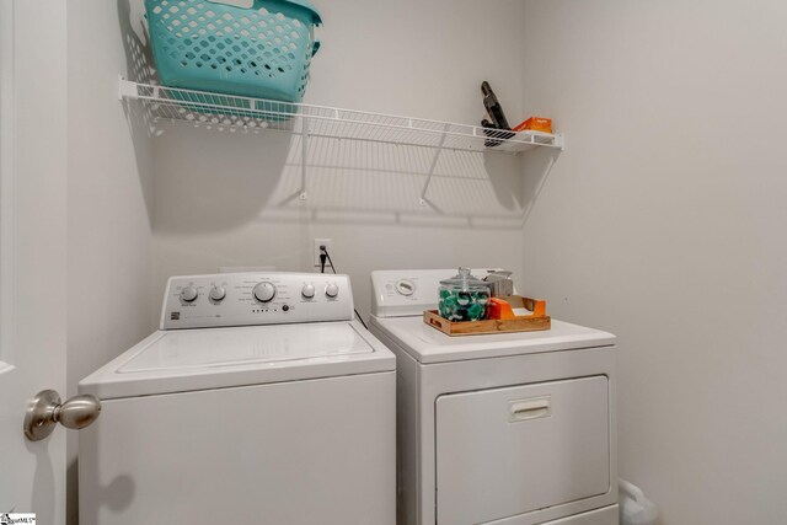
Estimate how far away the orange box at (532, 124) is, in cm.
162.8
